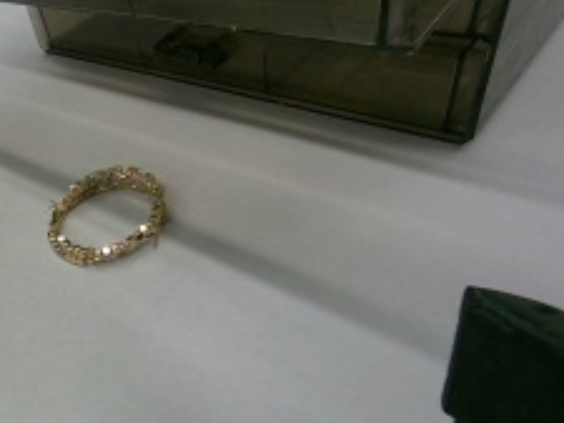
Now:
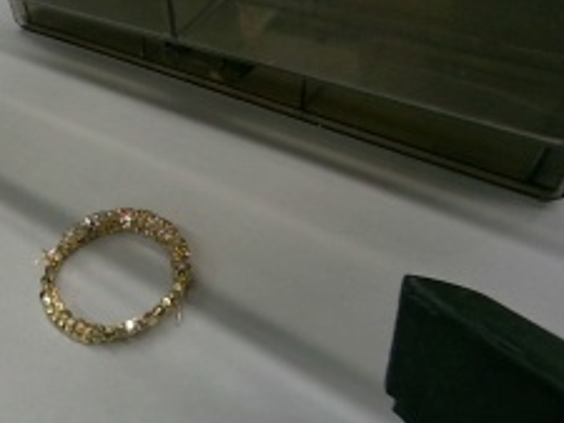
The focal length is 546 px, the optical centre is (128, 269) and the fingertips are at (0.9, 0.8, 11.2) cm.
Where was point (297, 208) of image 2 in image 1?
[258, 163]
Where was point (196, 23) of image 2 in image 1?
[150, 0]
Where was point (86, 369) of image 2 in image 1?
[80, 282]
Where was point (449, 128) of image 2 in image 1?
[380, 93]
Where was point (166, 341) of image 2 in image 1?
[145, 260]
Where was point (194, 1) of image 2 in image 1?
out of view
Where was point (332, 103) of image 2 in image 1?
[289, 87]
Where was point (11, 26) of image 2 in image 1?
[37, 51]
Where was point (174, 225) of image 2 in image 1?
[155, 177]
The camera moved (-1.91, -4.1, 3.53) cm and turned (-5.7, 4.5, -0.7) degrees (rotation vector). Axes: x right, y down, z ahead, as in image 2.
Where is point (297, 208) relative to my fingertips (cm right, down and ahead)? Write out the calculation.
In image 1: (258, 163)
Lens distortion: small
Corrected for the turn = (258, 163) rotated by (5.7, -4.5, 0.7) degrees = (218, 109)
Shift in y = 109 - 208 = -99 px
Pixels from centre = 109 - 269 = -160 px
Depth = (focal length * move down - pixels from centre * move ahead) / shift = (546 * (-4.1) - (-160) * 3.53) / (-99) = (-2238.6 - (-564.8)) / (-99) = -1673.8 / (-99) = 16.9 cm
Right of the camera = (x - centre x) * depth / focal length = (297 - 128) * 16.9 / 546 = 5.2 cm
Down from the camera = (y - centre y) * depth / focal length = (208 - 269) * 16.9 / 546 = -1.9 cm
From the fingertips = (right, down, depth) - fingertips = (5.2, -1.9, 16.9) - (0.9, 0.8, 11.2) = (4.3, -2.7, 5.7) cm
Is that point where the fingertips would close? no
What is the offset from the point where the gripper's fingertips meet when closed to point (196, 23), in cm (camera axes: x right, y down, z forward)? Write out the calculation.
In image 1: (150, 0)
Lens distortion: small
Corrected for the turn = (150, 0) rotated by (5.7, -4.5, 0.7) degrees = (111, -71)
Shift in y = -71 - 23 = -94 px
Pixels from centre = -71 - 269 = -340 px
Depth = (focal length * move down - pixels from centre * move ahead) / shift = (546 * (-4.1) - (-340) * 3.53) / (-94) = (-2238.6 - (-1200.2)) / (-94) = -1038.4 / (-94) = 11.0 cm
Right of the camera = (x - centre x) * depth / focal length = (196 - 128) * 11.0 / 546 = 1.4 cm
Down from the camera = (y - centre y) * depth / focal length = (23 - 269) * 11.0 / 546 = -5.0 cm
From the fingertips = (right, down, depth) - fingertips = (1.4, -5.0, 11.0) - (0.9, 0.8, 11.2) = (0.5, -5.8, -0.2) cm
Is that point where the fingertips would close? no
